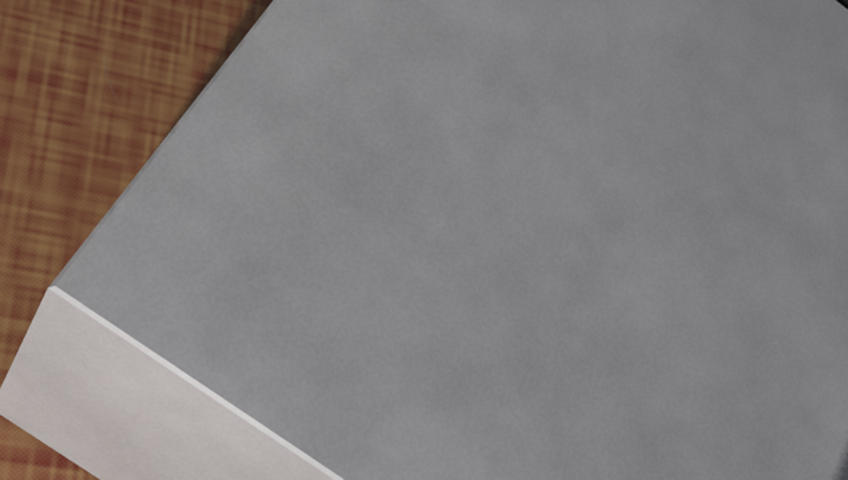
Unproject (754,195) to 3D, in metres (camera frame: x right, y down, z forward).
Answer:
(0.082, -0.011, 0.322)

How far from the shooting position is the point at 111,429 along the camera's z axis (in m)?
0.278

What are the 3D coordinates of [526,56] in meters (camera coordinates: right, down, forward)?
(0.024, -0.043, 0.309)

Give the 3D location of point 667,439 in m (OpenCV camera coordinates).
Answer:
(0.053, 0.043, 0.282)

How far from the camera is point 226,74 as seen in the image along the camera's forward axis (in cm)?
27.2

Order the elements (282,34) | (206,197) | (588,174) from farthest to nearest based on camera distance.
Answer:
(588,174), (282,34), (206,197)

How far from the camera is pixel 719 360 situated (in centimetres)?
29.6

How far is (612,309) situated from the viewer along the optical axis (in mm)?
289

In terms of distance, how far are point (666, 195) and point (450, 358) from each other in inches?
2.99

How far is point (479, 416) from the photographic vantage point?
26.4 centimetres

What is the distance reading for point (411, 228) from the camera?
0.276m

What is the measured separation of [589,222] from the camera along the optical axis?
0.297 metres

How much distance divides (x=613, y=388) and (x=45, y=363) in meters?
0.119

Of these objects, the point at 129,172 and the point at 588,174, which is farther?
the point at 129,172

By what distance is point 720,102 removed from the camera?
33.0 centimetres

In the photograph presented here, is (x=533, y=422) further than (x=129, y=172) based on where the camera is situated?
No

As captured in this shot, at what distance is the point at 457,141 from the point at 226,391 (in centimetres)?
8.2

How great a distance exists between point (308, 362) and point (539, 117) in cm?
8.7

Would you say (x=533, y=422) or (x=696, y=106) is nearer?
(x=533, y=422)

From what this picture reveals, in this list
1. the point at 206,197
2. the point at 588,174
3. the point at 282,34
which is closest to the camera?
the point at 206,197

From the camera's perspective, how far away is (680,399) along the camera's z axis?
11.31 inches

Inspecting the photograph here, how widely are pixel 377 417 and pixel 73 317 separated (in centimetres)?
6.1

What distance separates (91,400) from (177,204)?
0.048 metres
